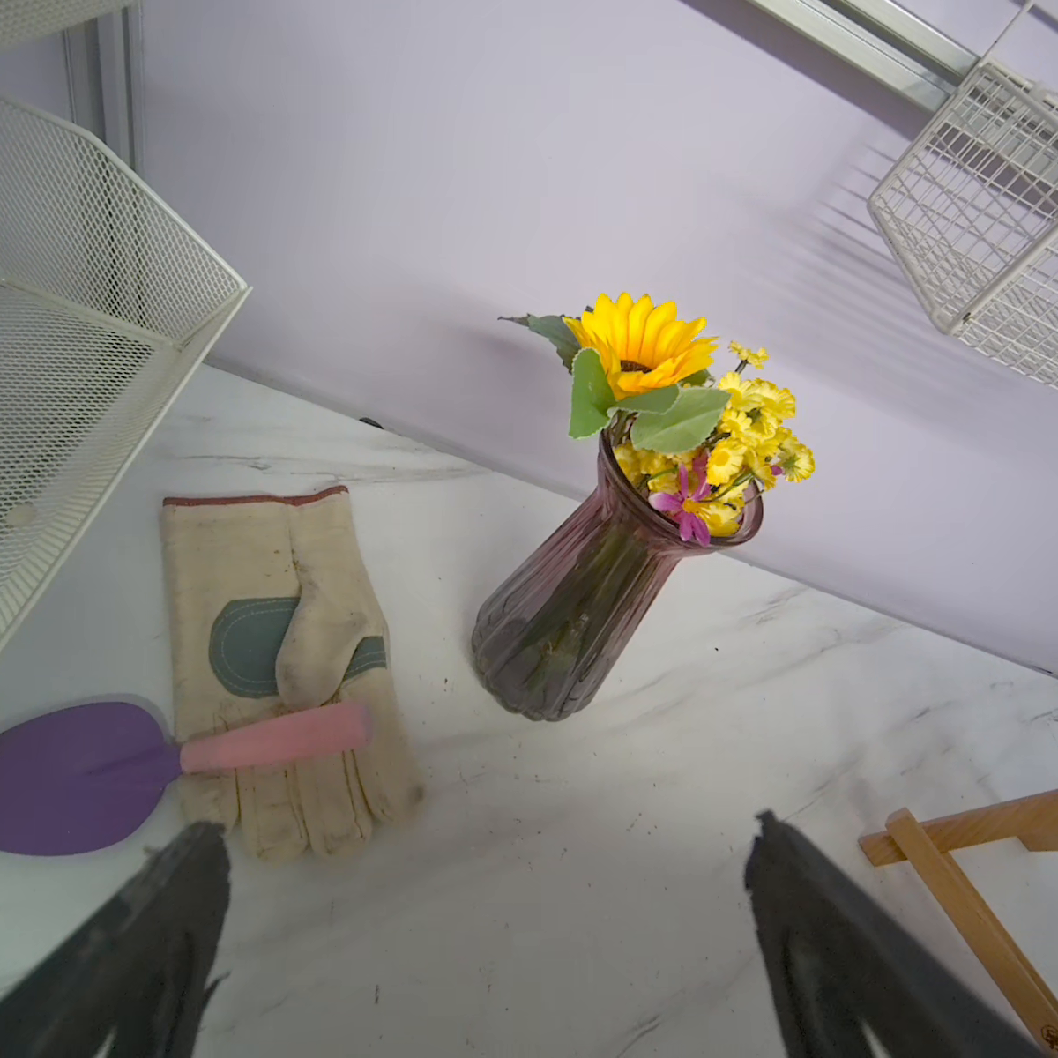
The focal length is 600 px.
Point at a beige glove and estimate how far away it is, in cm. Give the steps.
Pixel: (275, 614)
Edge pixels: (276, 497), (306, 846)
Apparent span = √((306 − 276)² + (846 − 497)²) = 350 px
Physical span ≈ 23.0 cm
Distance from the camera = focal length × physical span / apparent span = 600 × 23.0 / 350 = 39.4 cm
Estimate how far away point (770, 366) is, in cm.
52.0
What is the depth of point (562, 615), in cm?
37.0
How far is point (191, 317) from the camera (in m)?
0.324
